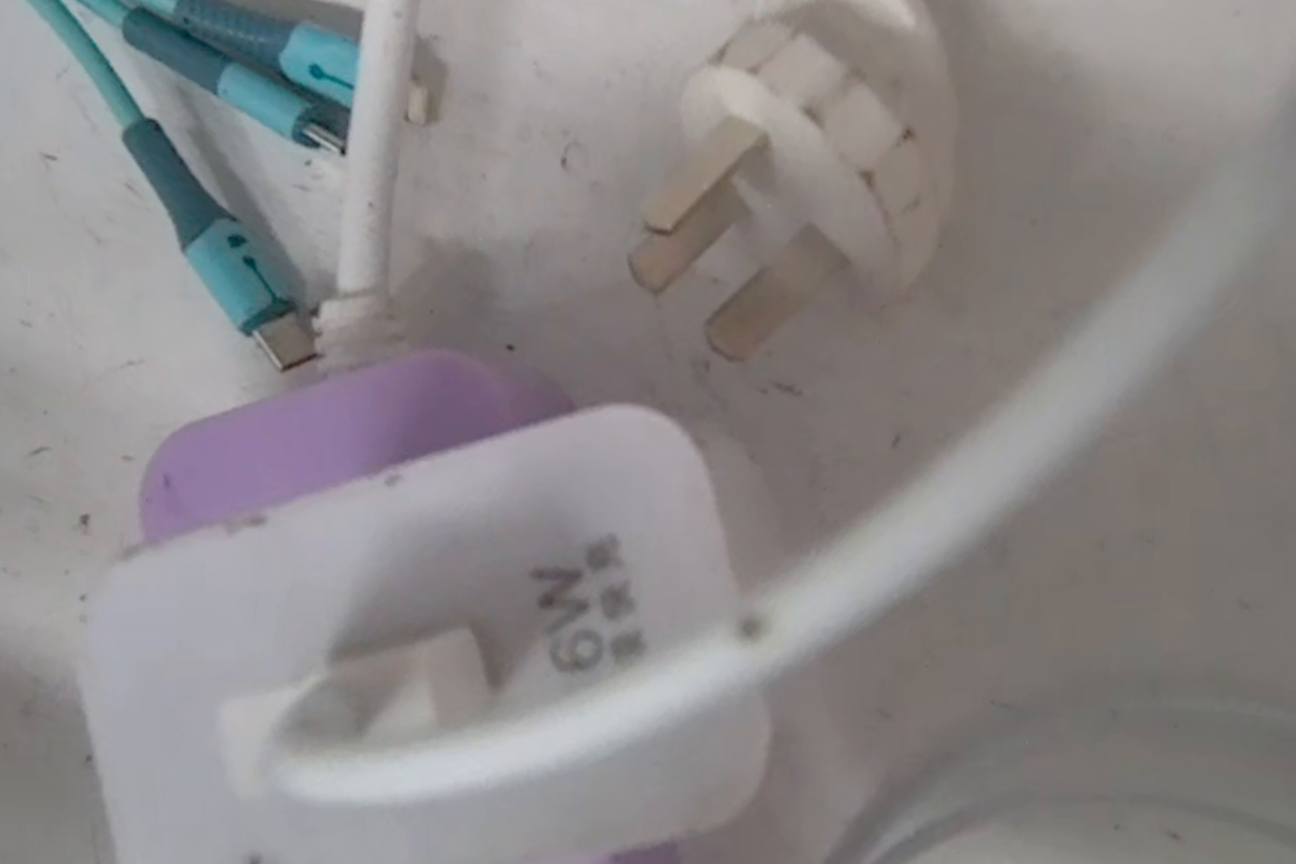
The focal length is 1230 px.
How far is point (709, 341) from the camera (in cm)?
16.2
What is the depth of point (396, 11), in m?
0.16
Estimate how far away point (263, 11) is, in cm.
18.2
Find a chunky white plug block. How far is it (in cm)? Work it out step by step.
Pixel: (418, 600)
Endpoints: (95, 747), (736, 600)
Apparent size = √((736 − 95)² + (747 − 600)²) = 658 px
True size ≈ 5.0 cm
Distance from the camera = focal length × true size ÷ apparent size = 1230 × 5.0 ÷ 658 = 9.3 cm
